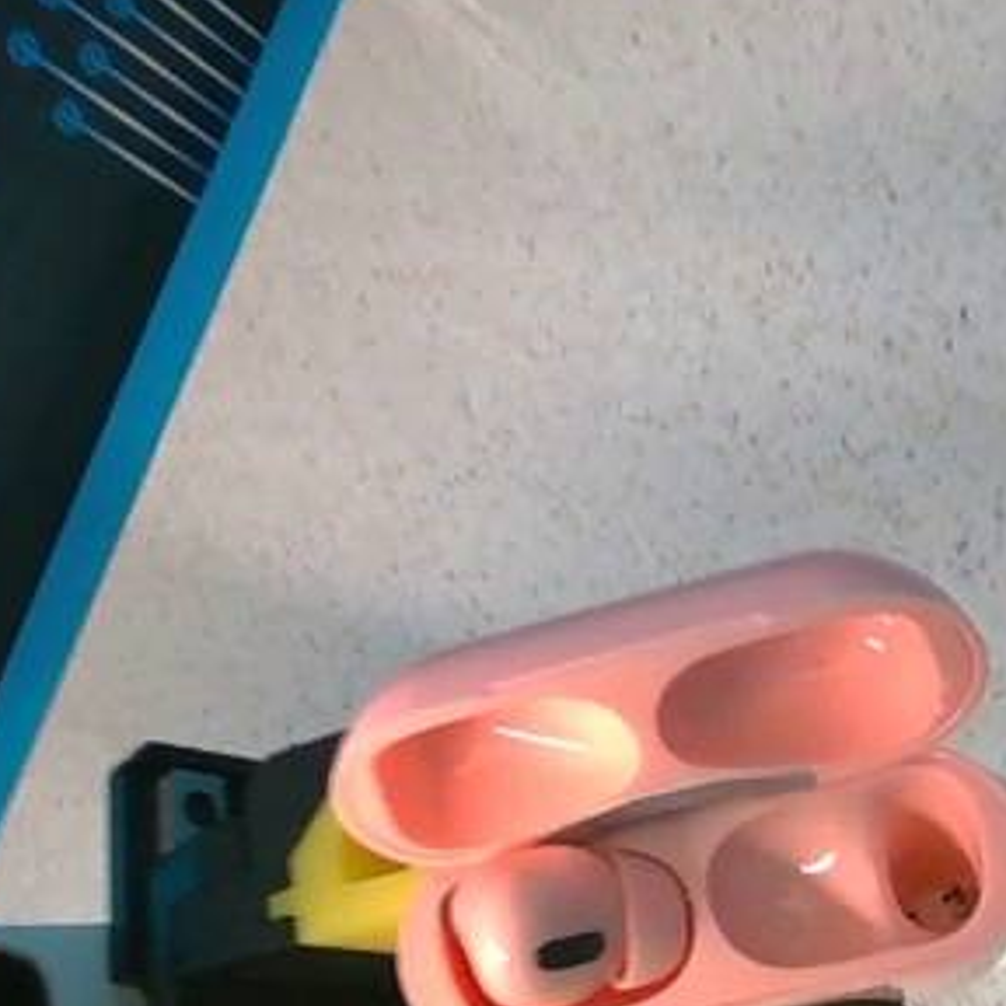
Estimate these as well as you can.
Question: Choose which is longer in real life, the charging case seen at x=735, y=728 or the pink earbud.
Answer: charging case

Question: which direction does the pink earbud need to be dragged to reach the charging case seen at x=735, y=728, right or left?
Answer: right

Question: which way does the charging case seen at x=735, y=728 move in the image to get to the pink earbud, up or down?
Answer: down

